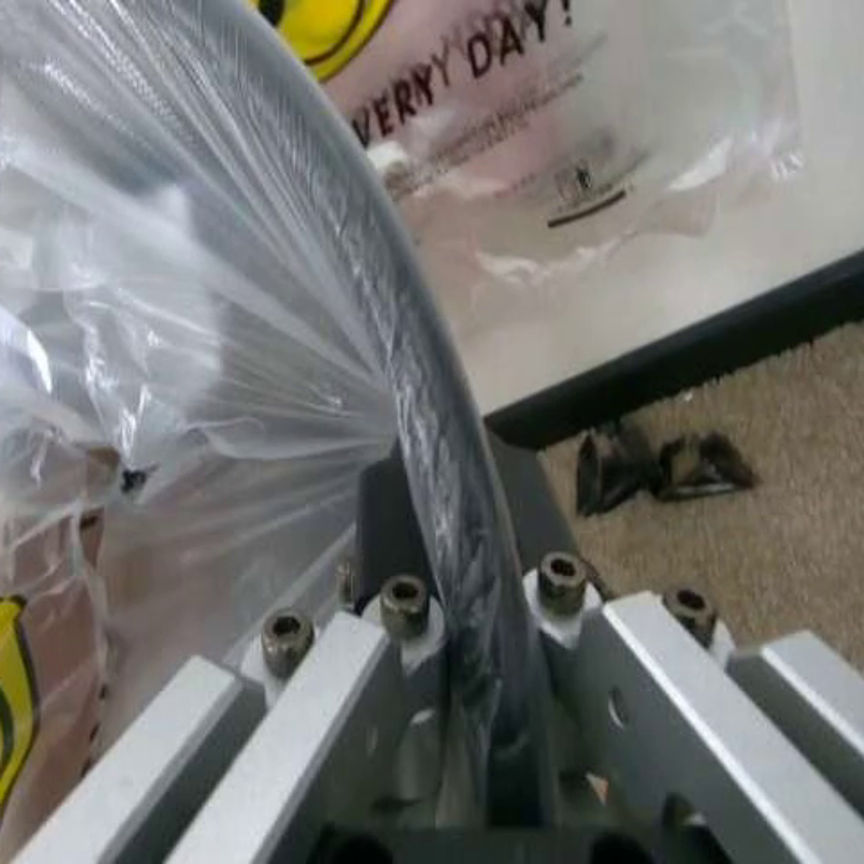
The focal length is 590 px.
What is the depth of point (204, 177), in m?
0.13
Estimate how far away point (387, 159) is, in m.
0.31
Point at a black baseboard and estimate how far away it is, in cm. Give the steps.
Location: (738, 332)
Edges: (718, 314), (742, 367)
Apparent span = √((742 - 718)² + (367 - 314)²) = 58 px
Real span ≈ 4.2 cm
Depth = focal length · real span / apparent span = 590 · 4.2 / 58 = 42.7 cm
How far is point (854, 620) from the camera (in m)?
0.36
